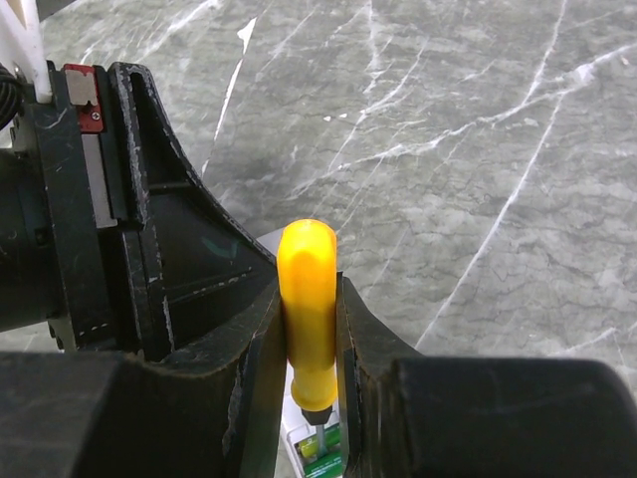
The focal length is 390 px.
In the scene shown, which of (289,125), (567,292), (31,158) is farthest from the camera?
(289,125)

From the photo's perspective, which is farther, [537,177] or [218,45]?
[218,45]

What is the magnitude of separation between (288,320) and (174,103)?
0.196 m

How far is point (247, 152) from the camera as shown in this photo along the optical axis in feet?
0.823

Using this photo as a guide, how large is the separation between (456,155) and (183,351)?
0.702 ft

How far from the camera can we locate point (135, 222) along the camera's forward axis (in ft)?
0.402

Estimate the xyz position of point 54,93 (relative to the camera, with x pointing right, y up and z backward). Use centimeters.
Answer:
(-7.3, 3.9, -10.4)

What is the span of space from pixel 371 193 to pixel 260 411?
0.551ft

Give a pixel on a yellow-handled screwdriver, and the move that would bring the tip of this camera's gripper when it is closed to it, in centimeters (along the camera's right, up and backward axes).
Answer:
(307, 269), offset (0.0, 0.8, 2.9)

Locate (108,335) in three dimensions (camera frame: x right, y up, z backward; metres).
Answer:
(-0.064, -0.029, -0.114)

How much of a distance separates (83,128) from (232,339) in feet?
0.255

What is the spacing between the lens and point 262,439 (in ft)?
0.321

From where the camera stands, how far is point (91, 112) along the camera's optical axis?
0.114 metres

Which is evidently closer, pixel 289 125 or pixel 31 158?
pixel 31 158

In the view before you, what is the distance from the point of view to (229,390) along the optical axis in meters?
0.065

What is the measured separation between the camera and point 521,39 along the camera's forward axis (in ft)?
0.887

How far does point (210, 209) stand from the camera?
148 mm

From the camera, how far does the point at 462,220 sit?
23.6 centimetres
